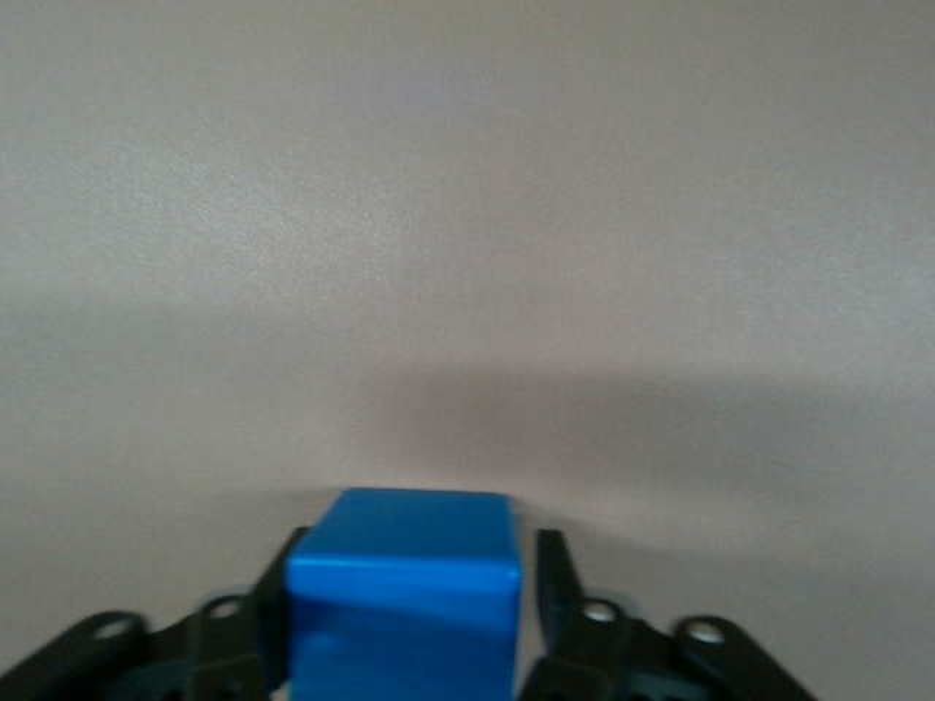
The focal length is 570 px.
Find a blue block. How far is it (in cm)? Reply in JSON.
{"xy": [403, 580], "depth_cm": 12.1}
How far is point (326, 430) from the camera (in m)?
0.165
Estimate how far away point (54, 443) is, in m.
0.167
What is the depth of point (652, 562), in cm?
16.6
